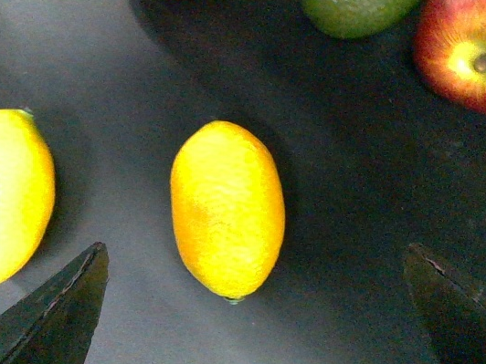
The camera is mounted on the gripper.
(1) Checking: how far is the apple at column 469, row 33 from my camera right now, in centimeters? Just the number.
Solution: 16.3
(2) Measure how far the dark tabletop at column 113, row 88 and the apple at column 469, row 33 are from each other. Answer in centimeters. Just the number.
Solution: 18.3
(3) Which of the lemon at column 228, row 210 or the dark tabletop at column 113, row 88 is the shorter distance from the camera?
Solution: lemon
